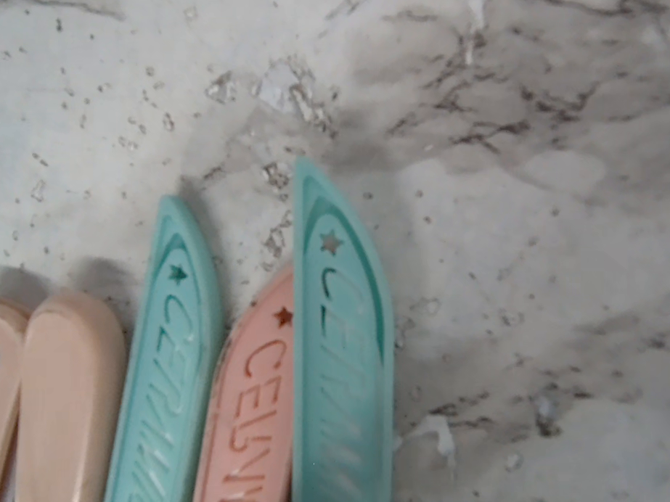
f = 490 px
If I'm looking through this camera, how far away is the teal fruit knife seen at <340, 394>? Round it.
9 cm
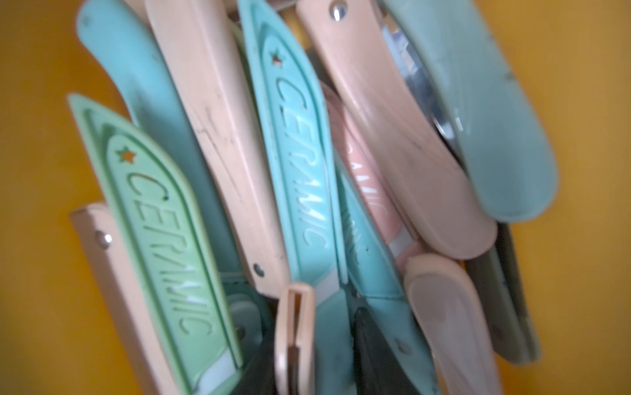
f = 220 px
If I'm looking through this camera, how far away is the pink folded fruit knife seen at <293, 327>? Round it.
7 cm
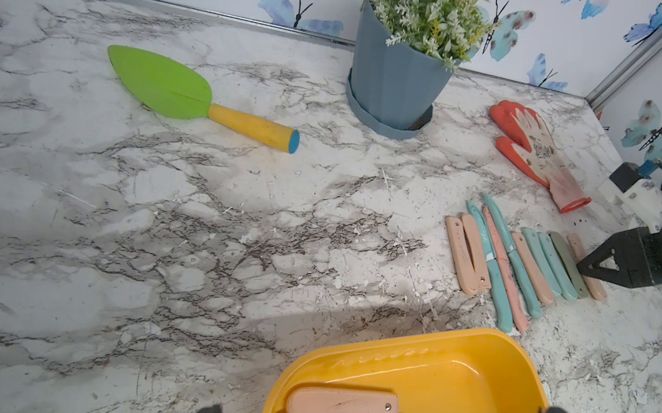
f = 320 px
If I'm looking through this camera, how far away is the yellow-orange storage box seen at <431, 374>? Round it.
30 cm
